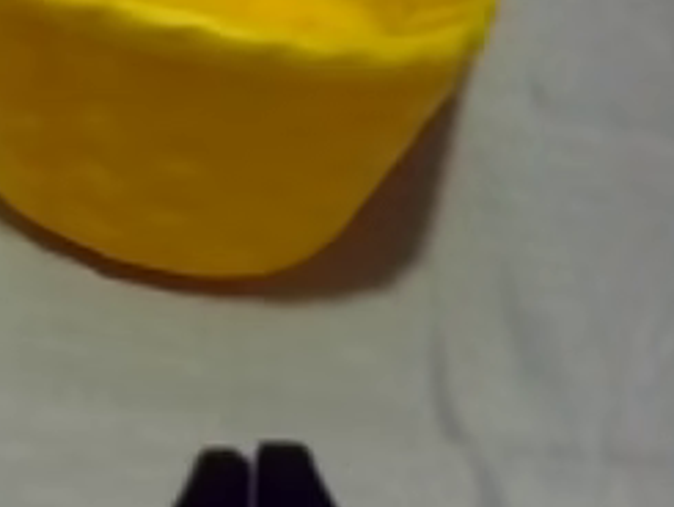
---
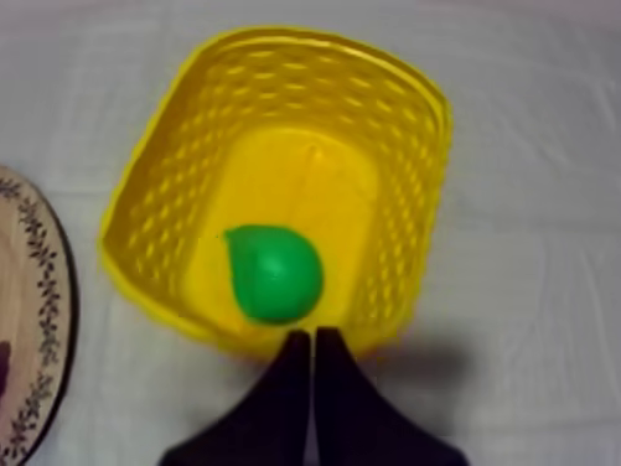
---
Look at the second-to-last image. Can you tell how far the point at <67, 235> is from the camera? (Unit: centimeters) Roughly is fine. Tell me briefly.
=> Maybe 33 centimeters.
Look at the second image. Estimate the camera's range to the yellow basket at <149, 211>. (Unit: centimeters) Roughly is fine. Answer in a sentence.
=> The camera is 30 centimeters from the yellow basket at <149, 211>.
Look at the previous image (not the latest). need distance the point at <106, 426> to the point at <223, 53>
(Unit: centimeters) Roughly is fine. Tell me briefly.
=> ~11 centimeters
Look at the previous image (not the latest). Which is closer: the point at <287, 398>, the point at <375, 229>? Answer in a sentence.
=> Pretty sure it's the point at <287, 398>.
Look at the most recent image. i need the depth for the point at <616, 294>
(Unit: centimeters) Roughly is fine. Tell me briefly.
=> Roughly 36 centimeters from the viewpoint.
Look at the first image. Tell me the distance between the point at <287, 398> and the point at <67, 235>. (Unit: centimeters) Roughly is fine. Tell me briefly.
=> Around 9 centimeters.
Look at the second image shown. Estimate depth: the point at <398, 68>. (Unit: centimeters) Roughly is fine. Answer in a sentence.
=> It's about 31 centimeters away.
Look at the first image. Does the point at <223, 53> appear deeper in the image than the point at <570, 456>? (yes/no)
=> No
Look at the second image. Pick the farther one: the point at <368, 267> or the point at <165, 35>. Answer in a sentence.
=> That's the point at <165, 35>.
